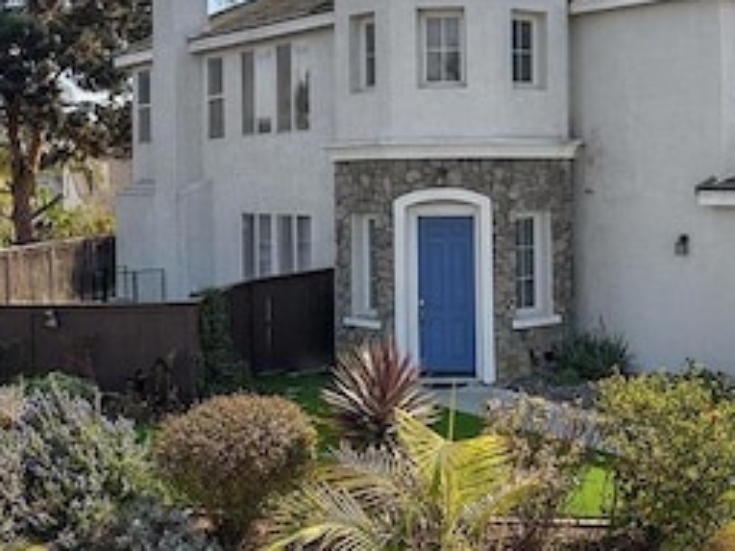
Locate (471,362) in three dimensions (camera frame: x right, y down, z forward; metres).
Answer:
(1.57, 1.28, 16.41)

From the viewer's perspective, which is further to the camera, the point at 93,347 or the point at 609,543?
the point at 93,347

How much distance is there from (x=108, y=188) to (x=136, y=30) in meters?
15.5

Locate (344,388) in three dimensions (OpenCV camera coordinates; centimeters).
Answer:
(-19, 110, 1117)

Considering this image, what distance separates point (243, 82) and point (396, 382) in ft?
40.4

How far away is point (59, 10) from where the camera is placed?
33.2 metres

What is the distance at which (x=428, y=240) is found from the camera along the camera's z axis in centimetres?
1644

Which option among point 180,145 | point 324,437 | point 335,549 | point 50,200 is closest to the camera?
point 335,549

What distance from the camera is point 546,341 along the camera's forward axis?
16.8m

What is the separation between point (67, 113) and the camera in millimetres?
34402

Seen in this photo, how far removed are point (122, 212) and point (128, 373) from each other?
395 inches

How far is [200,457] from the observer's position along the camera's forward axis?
352 inches

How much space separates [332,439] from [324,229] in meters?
8.32

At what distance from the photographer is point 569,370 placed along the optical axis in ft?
54.2

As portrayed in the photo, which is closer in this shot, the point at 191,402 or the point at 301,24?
the point at 191,402

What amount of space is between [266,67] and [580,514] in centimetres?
1356

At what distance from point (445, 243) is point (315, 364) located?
11.5ft

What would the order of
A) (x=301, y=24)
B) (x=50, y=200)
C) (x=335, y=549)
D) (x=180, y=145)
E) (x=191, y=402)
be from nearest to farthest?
(x=335, y=549) < (x=191, y=402) < (x=301, y=24) < (x=180, y=145) < (x=50, y=200)

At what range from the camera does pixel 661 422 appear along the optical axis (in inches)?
335

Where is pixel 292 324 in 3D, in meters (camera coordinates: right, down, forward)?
(-1.16, 0.77, 18.42)

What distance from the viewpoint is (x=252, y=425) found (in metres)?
9.06

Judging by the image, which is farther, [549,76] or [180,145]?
[180,145]

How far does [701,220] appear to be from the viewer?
15.4 meters
